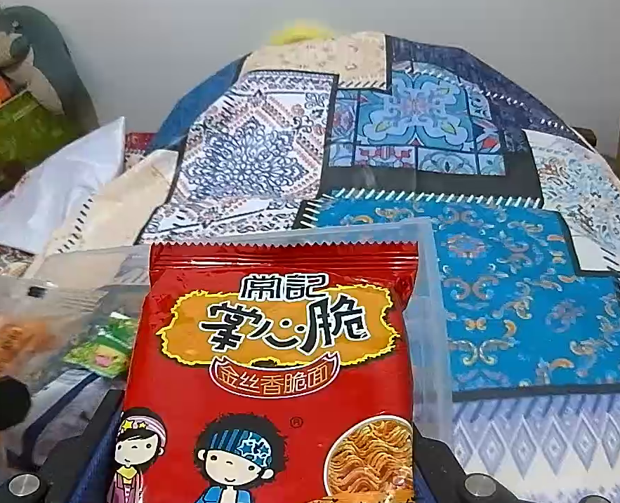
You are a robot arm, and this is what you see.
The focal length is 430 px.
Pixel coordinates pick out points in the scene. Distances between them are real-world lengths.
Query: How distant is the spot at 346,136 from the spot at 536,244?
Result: 23.9 cm.
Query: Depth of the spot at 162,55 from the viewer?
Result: 137.6 cm.
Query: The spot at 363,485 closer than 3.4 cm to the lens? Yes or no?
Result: No.
